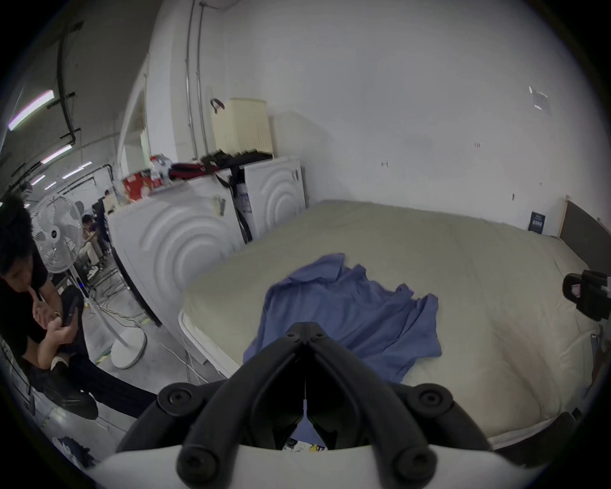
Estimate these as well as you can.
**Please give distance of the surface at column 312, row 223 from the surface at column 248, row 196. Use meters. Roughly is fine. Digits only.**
0.36

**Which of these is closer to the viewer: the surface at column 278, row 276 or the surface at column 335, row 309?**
surface at column 335, row 309

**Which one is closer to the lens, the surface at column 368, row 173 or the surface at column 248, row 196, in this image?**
surface at column 248, row 196

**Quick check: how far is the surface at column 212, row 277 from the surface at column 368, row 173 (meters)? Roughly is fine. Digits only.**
1.14

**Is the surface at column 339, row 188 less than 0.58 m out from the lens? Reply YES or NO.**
NO.

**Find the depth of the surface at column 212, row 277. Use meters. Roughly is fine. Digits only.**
0.57

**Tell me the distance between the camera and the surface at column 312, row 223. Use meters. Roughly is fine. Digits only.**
0.89

